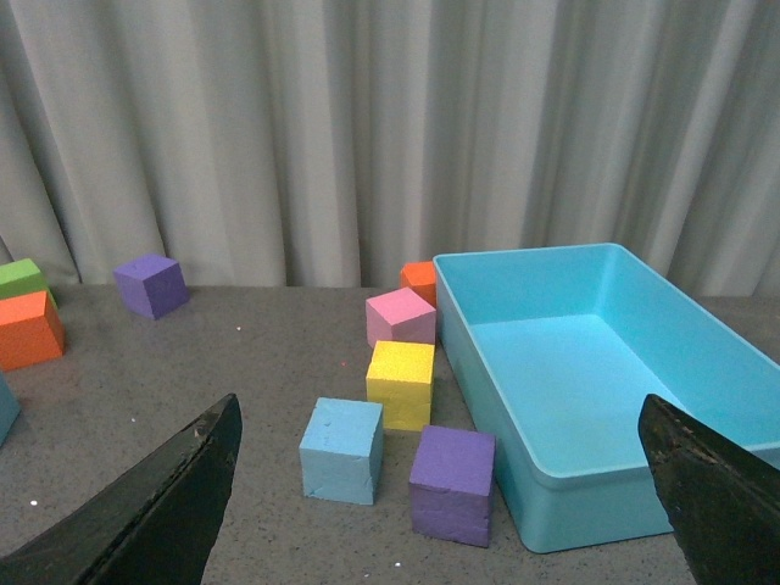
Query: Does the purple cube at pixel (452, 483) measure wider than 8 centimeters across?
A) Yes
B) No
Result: B
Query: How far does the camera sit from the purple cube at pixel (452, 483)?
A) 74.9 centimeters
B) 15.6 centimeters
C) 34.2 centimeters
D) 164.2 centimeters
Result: C
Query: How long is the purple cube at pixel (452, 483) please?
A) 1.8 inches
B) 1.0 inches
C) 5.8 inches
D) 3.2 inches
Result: D
